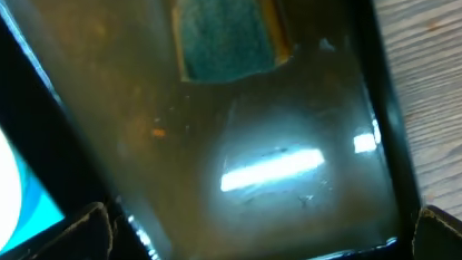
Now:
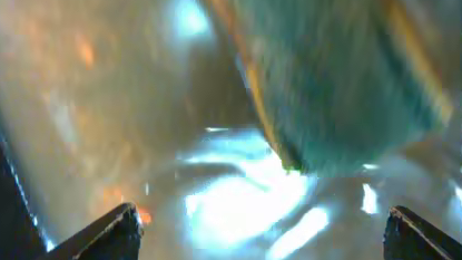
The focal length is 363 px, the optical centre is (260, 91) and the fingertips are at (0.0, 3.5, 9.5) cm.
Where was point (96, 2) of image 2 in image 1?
out of view
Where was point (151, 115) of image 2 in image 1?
[148, 64]
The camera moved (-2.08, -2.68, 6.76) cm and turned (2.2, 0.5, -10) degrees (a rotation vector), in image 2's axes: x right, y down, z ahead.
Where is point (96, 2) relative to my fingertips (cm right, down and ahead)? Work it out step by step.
In image 1: out of view, so can't triangulate
Depth by eye ≈ 11.9 cm
Right of the camera = (x − centre x) × depth / focal length = (96 − 260) × 11.9 / 363 = -5.4 cm
Down from the camera = (y − centre y) × depth / focal length = (2 − 91) × 11.9 / 363 = -2.9 cm
From the fingertips = (right, down, depth) − fingertips = (-5.4, -2.9, 11.9) − (0.0, 3.5, 9.5) = (-5.4, -6.4, 2.4) cm
Between the fingers? no
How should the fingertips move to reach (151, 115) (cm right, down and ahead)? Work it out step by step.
In image 1: (148, 64)
Lens distortion: small
Without the rotation = (148, 64) rotated by (-2.2, -0.5, 10) degrees = (150, 59)
Shift in y = 59 − 115 = -56 px
Pixels from centre = 59 − 91 = -32 px
Depth = (focal length × move down − pixels from centre × move ahead) / shift = (363 × (-2.68) − (-32) × 6.76) / (-56) = (-972.84 − (-216.32)) / (-56) = -756.52 / (-56) = 13.5 cm
Right of the camera = (x − centre x) × depth / focal length = (151 − 260) × 13.5 / 363 = -4.1 cm
Down from the camera = (y − centre y) × depth / focal length = (115 − 91) × 13.5 / 363 = 0.9 cm
From the fingertips = (right, down, depth) − fingertips = (-4.1, 0.9, 13.5) − (0.0, 3.5, 9.5) = (-4.1, -2.6, 4.0) cm
Between the fingers? no
